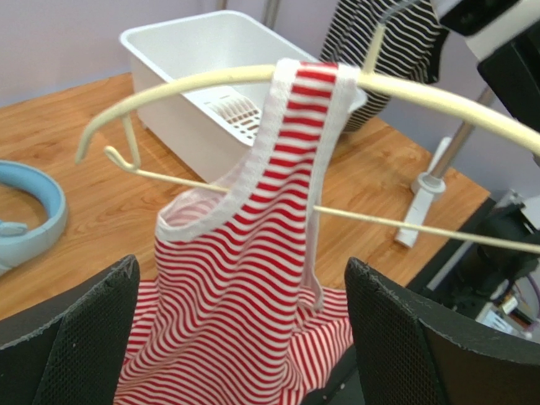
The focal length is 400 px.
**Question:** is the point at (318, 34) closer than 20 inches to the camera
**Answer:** Nope

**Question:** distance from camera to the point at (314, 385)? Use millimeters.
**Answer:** 486

